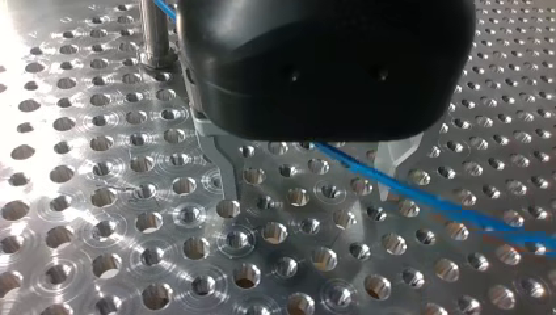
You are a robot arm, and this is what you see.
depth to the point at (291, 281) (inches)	5.3
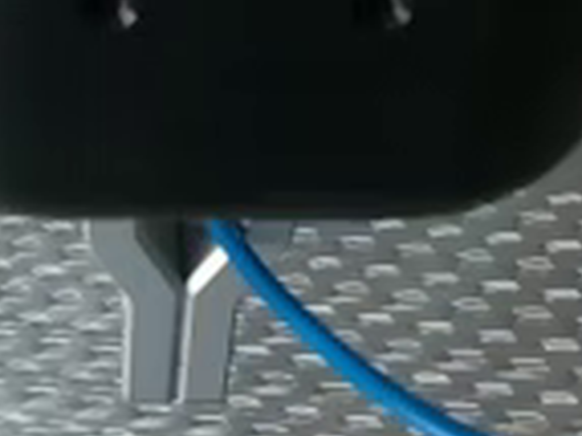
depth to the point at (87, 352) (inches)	17.0
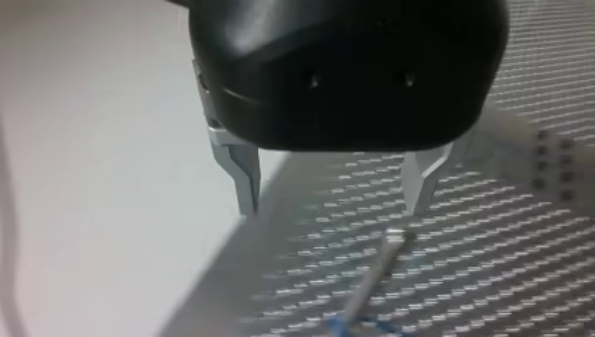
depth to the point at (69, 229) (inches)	13.3
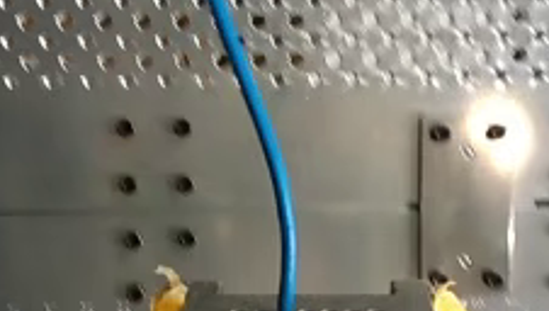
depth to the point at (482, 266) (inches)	15.7
